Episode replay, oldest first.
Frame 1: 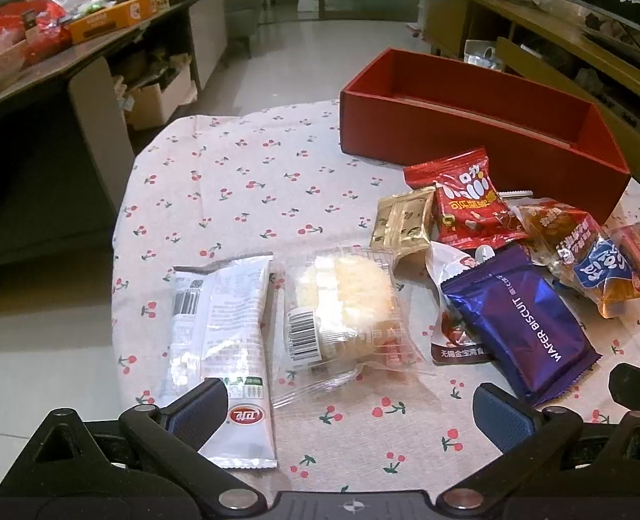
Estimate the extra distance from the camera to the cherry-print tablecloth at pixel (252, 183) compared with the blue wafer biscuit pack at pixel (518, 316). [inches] 5.2 inches.
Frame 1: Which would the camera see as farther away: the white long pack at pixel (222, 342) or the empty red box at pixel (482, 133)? The empty red box.
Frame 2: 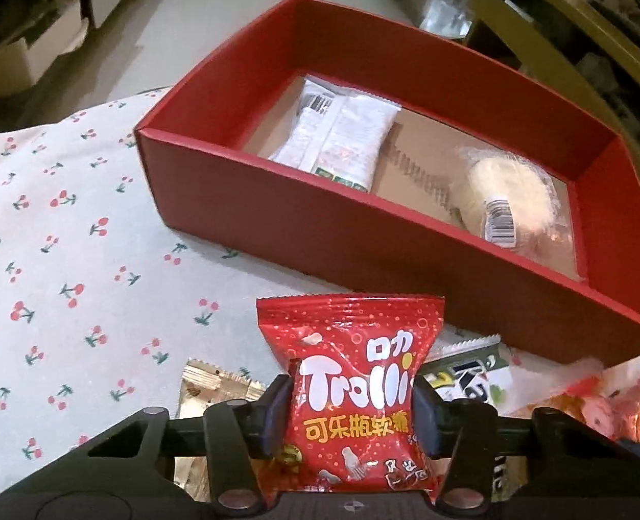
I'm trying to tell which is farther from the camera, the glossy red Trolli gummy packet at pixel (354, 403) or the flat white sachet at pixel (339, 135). The flat white sachet.
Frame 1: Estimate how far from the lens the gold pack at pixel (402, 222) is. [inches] 10.8 inches.
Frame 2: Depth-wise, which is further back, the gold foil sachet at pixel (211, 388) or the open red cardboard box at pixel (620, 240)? The open red cardboard box.
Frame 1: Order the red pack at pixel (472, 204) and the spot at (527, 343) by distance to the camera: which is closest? The spot at (527, 343).
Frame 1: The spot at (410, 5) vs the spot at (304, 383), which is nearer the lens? The spot at (304, 383).
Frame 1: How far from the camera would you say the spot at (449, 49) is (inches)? 49.1 inches.
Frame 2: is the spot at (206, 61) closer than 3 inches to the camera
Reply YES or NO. NO.
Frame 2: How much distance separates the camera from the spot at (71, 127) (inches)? 8.9 inches.
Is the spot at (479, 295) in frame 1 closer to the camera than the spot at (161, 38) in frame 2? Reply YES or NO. YES.
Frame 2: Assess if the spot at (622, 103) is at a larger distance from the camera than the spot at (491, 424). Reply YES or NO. YES.
